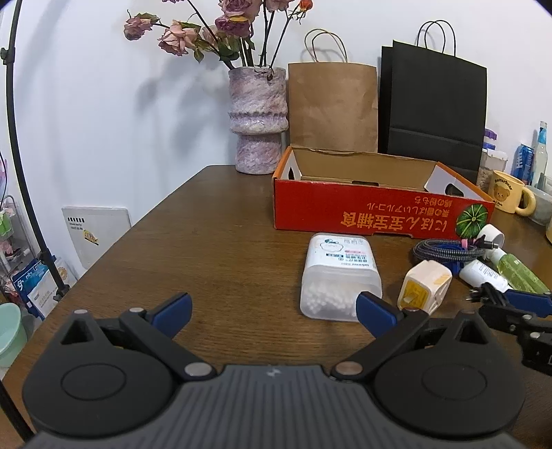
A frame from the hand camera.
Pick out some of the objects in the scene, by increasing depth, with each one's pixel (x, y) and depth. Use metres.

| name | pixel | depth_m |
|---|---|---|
| white bottle | [425, 287] | 0.180 |
| white bottle | [338, 268] | 0.198 |
| white bottle | [476, 273] | 0.214 |
| red cardboard box | [368, 194] | 0.295 |
| pink flower | [175, 40] | 0.341 |
| pink flower | [241, 29] | 0.355 |
| black paper bag | [432, 104] | 0.426 |
| pink flower | [207, 35] | 0.456 |
| pink stone vase | [258, 113] | 0.483 |
| brown paper bag | [333, 106] | 0.512 |

